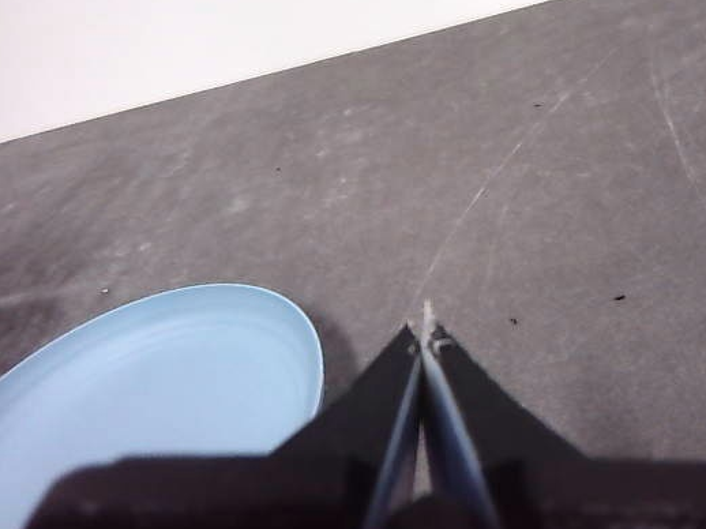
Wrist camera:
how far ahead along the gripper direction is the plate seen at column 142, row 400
14.8 cm
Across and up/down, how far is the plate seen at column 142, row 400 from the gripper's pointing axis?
left: 14.4 cm / down: 12.9 cm
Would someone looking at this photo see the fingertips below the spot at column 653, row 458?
no
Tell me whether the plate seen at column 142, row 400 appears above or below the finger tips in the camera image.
below
